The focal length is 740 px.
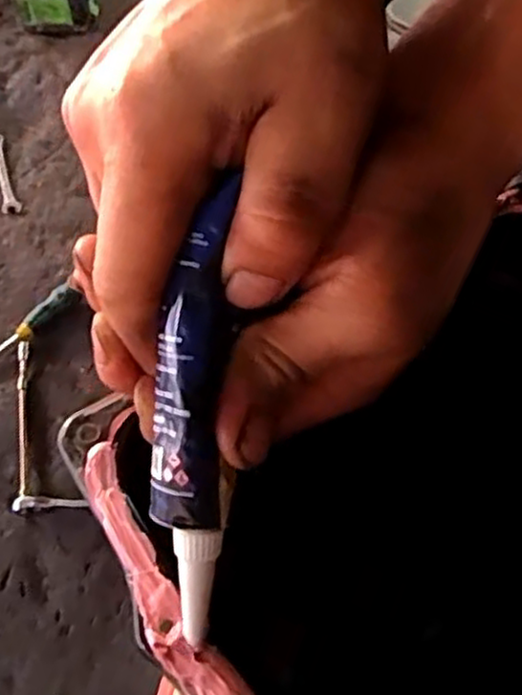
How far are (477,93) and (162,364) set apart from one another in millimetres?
111

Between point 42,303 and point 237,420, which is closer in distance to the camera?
point 237,420

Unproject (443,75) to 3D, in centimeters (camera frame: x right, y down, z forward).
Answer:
(4.9, -7.4, 20.5)

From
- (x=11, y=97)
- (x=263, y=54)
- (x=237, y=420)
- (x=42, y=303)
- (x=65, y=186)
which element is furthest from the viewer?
(x=11, y=97)

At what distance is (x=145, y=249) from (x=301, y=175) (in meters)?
0.043

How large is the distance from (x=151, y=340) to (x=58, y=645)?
680 millimetres

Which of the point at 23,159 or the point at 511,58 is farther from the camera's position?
the point at 23,159

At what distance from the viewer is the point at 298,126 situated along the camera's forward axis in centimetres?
17.6

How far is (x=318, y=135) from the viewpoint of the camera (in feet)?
0.577

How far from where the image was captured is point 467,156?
19.5cm

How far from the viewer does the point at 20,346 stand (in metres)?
0.947

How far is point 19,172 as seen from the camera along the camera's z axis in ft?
3.728

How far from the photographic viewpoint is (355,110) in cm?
17.9

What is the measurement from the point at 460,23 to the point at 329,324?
0.094m

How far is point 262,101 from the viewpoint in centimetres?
17.8

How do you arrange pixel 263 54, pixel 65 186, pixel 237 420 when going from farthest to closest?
pixel 65 186 > pixel 237 420 > pixel 263 54

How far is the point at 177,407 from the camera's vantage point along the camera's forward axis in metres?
0.197

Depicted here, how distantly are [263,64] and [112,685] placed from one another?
28.90 inches

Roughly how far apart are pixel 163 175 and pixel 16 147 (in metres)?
1.077

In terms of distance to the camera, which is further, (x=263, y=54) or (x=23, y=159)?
(x=23, y=159)

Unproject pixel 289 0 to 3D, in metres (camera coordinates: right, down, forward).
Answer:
(0.007, -0.082, 0.180)

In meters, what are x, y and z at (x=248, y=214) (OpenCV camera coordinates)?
(-0.003, -0.032, 0.181)

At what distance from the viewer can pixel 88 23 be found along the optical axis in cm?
124.8
